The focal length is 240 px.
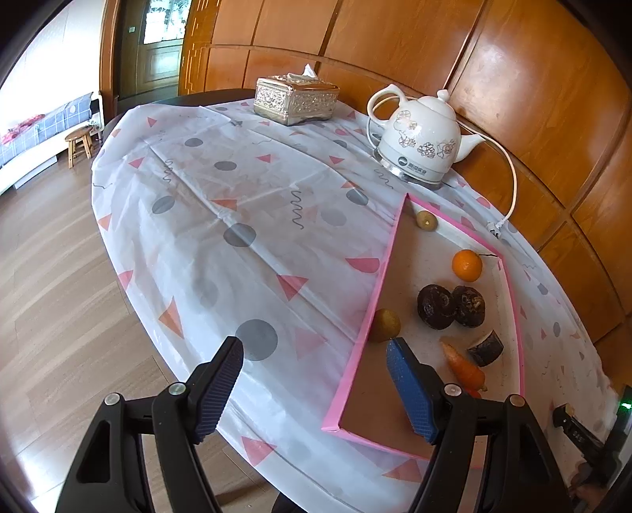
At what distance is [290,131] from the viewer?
41.0 cm

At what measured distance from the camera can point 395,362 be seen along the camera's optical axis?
0.332 ft

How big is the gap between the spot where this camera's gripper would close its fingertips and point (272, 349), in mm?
46

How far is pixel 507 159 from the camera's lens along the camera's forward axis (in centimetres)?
35.3

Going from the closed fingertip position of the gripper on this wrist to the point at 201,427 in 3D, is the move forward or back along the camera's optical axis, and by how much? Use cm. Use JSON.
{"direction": "back", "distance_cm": 7.1}

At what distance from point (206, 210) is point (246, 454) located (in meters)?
0.225

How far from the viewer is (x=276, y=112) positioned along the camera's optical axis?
42.0 centimetres

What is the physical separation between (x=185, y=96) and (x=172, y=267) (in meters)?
0.624

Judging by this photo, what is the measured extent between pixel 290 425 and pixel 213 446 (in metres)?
0.589

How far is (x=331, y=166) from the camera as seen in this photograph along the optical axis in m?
0.346

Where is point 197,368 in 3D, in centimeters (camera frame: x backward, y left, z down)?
(-8.2, 4.5, 3.6)

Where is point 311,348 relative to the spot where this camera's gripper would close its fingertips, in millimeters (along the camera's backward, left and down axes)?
(-38, 1, 18)

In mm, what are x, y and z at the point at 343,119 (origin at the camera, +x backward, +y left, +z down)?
(-524, -75, -395)

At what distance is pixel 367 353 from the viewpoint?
0.174m

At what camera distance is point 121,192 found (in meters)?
0.220

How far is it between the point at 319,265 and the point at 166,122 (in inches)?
17.40

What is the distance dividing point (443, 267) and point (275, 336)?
0.703ft

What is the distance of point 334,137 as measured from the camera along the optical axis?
0.436m

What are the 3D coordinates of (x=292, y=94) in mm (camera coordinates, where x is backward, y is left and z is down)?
(-381, 42, -354)

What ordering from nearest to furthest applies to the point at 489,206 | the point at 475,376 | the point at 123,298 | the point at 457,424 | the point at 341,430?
the point at 457,424 → the point at 341,430 → the point at 475,376 → the point at 489,206 → the point at 123,298

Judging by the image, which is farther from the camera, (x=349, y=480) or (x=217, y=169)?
(x=217, y=169)

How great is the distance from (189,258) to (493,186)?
584 mm

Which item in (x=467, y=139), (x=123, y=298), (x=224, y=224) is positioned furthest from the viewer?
(x=123, y=298)

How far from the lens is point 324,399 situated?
5.92 inches

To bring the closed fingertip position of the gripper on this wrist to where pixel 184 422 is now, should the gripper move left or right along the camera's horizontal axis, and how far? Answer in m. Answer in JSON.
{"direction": "left", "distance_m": 0.039}

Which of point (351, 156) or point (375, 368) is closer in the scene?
point (375, 368)

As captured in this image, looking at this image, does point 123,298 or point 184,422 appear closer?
point 184,422
